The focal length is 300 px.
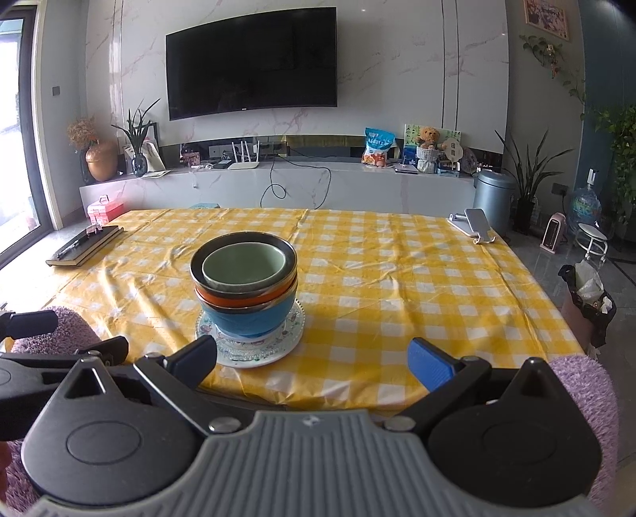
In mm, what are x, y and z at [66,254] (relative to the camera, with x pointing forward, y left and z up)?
(536, 594, 33)

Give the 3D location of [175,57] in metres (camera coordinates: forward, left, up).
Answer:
(1.466, 0.918, 1.407)

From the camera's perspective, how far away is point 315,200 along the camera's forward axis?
1719 millimetres

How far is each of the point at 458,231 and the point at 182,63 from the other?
6.379 feet

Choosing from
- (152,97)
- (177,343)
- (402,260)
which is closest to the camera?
(177,343)

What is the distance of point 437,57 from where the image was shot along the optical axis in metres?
1.376

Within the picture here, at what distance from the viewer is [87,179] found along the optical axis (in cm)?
189.0

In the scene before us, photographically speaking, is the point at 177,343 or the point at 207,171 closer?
the point at 177,343

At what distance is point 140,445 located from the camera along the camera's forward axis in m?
0.044

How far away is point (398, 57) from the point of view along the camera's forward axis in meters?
1.423

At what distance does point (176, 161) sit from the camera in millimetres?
1986

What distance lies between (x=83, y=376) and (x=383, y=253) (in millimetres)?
535

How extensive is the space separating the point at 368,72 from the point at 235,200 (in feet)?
3.788

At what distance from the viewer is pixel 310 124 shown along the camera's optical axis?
1728mm

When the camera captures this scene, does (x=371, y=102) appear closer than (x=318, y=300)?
No

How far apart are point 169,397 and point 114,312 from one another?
44.1 centimetres

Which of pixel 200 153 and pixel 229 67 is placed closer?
pixel 229 67

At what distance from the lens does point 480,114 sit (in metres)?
1.498

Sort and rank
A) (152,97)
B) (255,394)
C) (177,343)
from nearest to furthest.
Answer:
(255,394) < (177,343) < (152,97)

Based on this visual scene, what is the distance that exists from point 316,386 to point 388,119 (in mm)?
1754

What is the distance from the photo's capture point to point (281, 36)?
1366 millimetres

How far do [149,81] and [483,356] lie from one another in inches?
96.49

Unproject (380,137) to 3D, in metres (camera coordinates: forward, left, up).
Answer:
(1.672, -0.412, 0.798)
